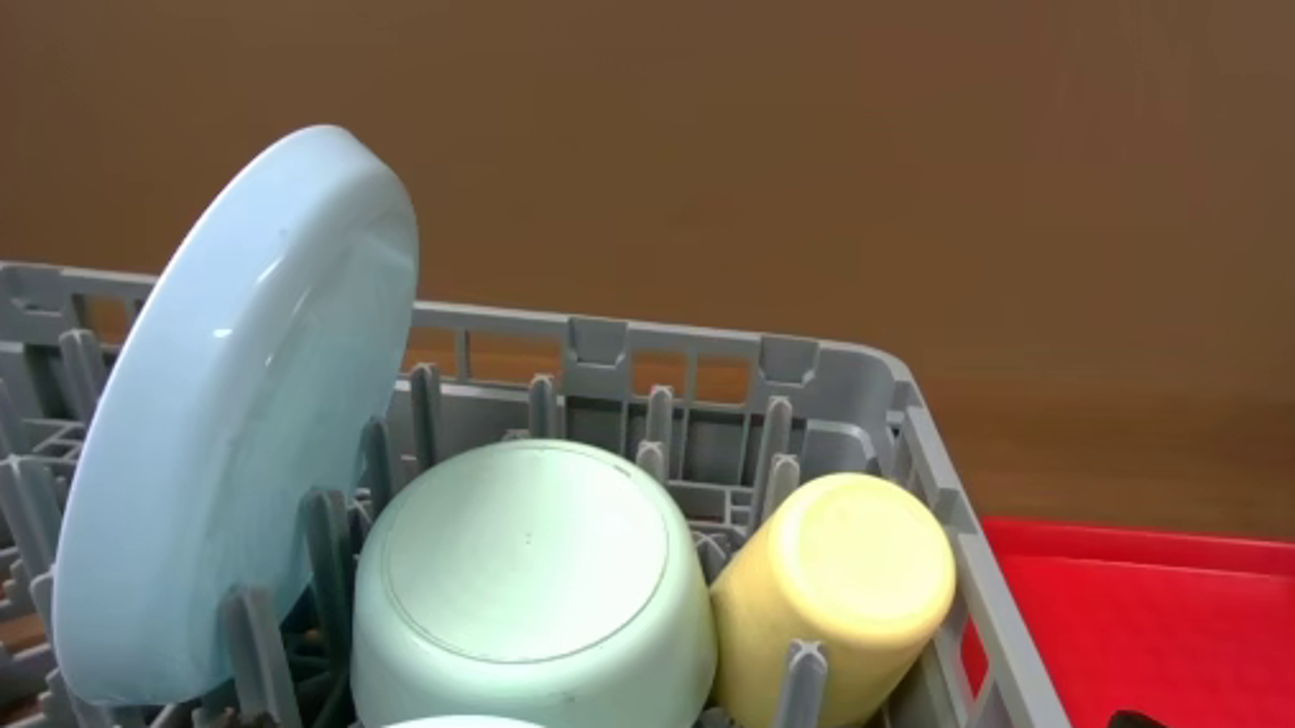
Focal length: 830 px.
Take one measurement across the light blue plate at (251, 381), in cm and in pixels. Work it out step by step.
Actual size: about 14.9 cm
Edge pixels: (124, 700), (350, 136)
Size in the image = sqrt((350 - 124)^2 + (700 - 136)^2) = 608 px
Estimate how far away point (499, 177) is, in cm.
53.3
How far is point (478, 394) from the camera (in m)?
0.42
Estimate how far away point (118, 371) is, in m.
0.17
